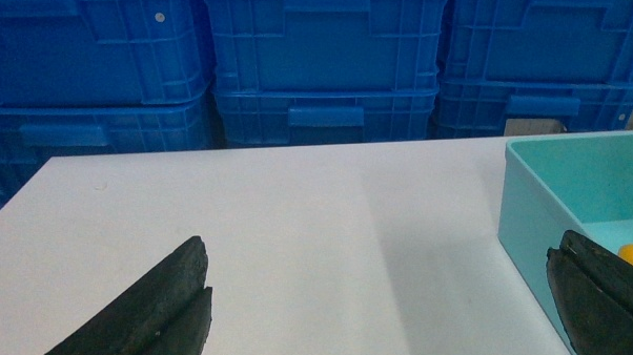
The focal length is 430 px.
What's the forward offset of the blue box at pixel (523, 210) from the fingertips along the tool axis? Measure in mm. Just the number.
195
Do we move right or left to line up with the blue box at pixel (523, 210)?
right
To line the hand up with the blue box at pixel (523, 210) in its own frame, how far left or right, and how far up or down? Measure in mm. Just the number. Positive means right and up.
137, -150
